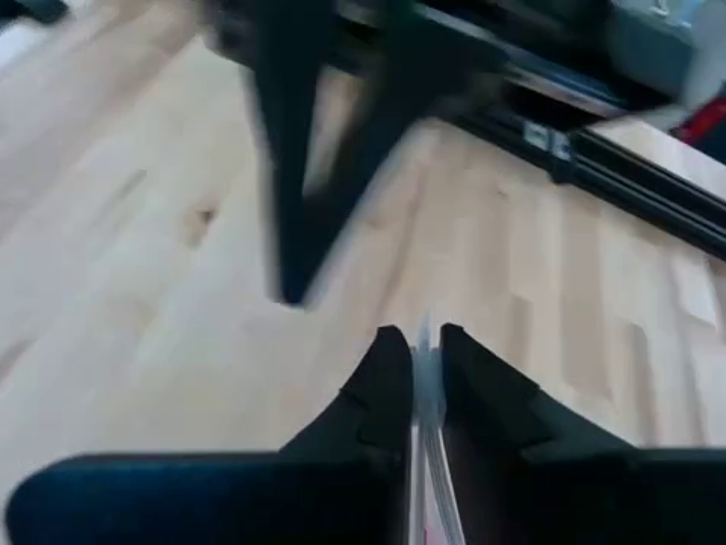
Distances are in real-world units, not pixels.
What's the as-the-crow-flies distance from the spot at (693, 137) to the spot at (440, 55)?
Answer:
238.2 cm.
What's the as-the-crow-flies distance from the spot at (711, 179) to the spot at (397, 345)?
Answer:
63.5 cm.
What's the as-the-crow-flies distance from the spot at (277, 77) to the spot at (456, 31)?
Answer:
4.2 cm.
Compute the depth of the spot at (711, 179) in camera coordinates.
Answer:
56.5 cm.
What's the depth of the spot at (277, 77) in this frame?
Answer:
11.2 cm.
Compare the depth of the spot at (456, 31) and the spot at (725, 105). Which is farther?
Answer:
The spot at (725, 105).
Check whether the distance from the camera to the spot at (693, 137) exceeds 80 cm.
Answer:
Yes.
